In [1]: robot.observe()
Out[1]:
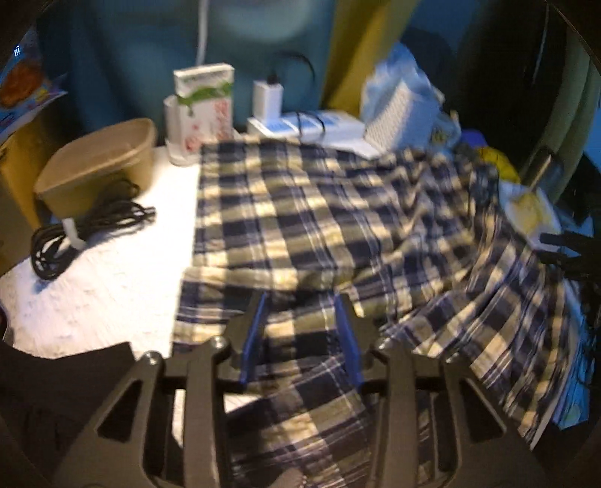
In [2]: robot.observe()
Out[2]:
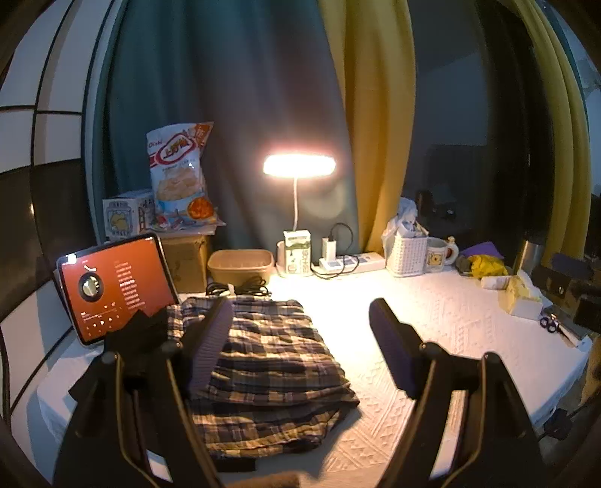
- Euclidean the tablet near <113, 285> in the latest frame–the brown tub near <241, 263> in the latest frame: 12.7 inches
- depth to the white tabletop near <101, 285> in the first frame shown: 5.8 inches
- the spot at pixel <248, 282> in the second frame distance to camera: 21.1 inches
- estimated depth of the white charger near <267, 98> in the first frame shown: 11.2 inches
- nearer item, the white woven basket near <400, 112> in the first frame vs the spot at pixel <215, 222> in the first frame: the spot at pixel <215, 222> in the first frame
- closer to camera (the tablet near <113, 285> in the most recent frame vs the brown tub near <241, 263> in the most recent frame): the tablet
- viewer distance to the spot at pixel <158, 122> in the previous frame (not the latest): 10.4 inches
